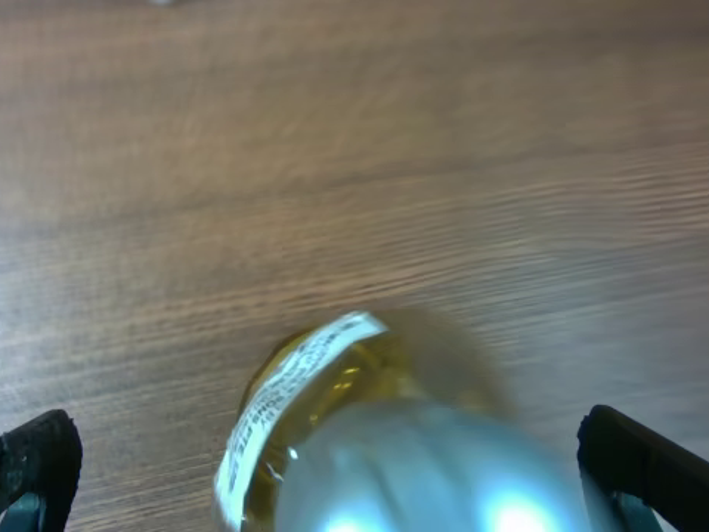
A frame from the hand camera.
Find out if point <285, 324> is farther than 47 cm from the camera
no
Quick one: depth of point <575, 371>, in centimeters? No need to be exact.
roughly 22 cm
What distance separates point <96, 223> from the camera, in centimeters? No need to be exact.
roughly 20 cm
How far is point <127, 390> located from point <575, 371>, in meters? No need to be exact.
roughly 0.19 m
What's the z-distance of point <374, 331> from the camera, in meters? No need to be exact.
roughly 0.21 m
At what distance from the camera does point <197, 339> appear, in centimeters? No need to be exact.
roughly 20 cm
